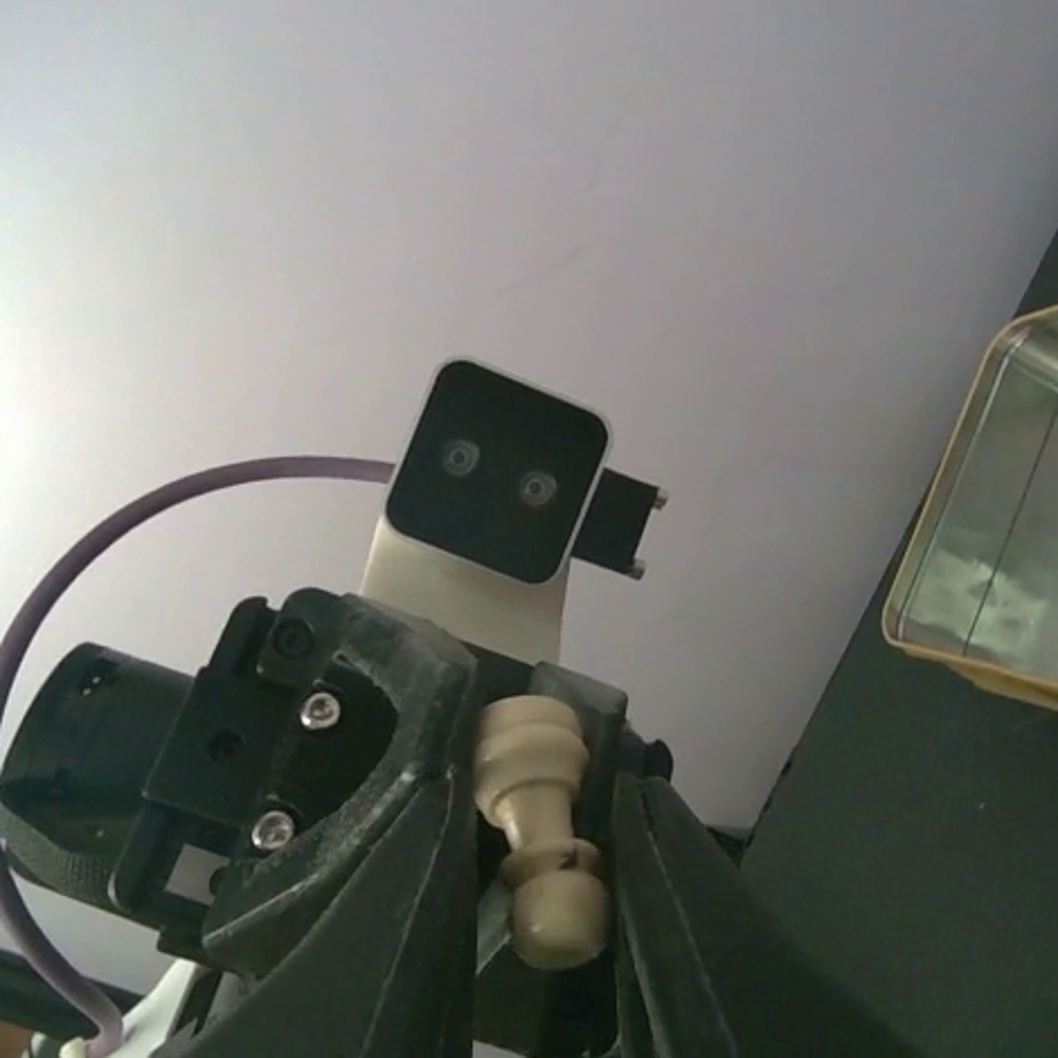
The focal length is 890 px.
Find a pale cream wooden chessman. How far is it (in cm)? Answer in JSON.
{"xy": [534, 755], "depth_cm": 9.9}
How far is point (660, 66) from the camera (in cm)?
59.1
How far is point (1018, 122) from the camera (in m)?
0.61
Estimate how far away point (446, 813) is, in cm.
8.1
